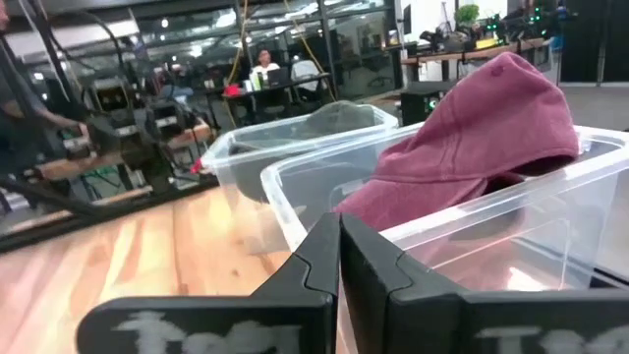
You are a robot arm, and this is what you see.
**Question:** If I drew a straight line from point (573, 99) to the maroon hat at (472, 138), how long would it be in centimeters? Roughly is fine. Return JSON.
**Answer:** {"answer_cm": 462}

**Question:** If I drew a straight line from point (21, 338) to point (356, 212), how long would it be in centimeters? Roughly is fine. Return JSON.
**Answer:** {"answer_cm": 42}

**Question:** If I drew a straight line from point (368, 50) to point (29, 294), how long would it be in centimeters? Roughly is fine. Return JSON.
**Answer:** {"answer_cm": 494}

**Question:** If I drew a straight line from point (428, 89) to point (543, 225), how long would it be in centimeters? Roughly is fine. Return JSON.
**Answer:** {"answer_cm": 342}

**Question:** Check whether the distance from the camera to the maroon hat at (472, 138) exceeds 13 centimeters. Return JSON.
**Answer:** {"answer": true}

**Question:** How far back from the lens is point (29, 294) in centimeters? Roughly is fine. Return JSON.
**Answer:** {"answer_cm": 46}

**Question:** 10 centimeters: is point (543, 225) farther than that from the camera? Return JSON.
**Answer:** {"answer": true}

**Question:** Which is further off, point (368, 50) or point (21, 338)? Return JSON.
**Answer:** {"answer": "point (368, 50)"}

